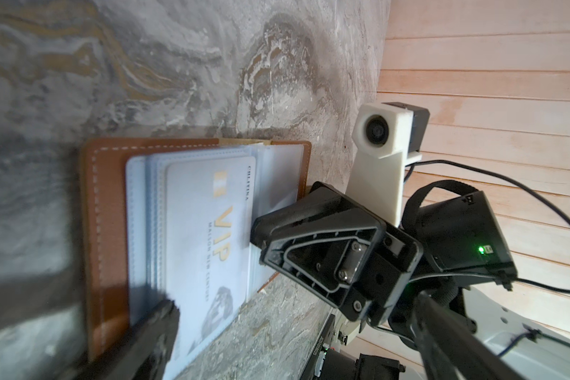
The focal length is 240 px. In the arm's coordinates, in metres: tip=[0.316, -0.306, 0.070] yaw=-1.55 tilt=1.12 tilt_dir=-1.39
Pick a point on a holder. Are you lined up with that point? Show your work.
Holder: at (106, 211)
Spot straight below the gripper: (201, 274)
Error right in the image: about -0.029 m
Error up in the image: about 0.043 m
Image right, in the arm's axes = (cos(yaw), sin(yaw)) = (cos(-1.55), sin(-1.55)) = (0.021, -1.000)
Image up, in the arm's axes = (-sin(yaw), cos(yaw)) = (1.000, 0.021)
Move = error right * image right + error up * image up = -0.029 * (0.021, -1.000) + 0.043 * (1.000, 0.021) = (0.042, 0.030) m
New position = tip + move = (0.316, -0.306) + (0.042, 0.030) = (0.358, -0.276) m
Length of the move = sqrt(0.042^2 + 0.030^2) = 0.052 m
Lined up (within 0.02 m)? 0.052 >= 0.02, so no
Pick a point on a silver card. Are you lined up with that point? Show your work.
Silver card: at (199, 229)
Spot straight below the gripper: (201, 274)
Error right in the image: about 0.001 m
Error up in the image: about 0.022 m
Image right, in the arm's axes = (cos(yaw), sin(yaw)) = (cos(-1.55), sin(-1.55)) = (0.021, -1.000)
Image up, in the arm's axes = (-sin(yaw), cos(yaw)) = (1.000, 0.021)
Move = error right * image right + error up * image up = 0.001 * (0.021, -1.000) + 0.022 * (1.000, 0.021) = (0.022, -0.001) m
New position = tip + move = (0.316, -0.306) + (0.022, -0.001) = (0.338, -0.307) m
Length of the move = sqrt(0.022^2 + (-0.001)^2) = 0.022 m
Lined up (within 0.02 m)? 0.022 >= 0.02, so no
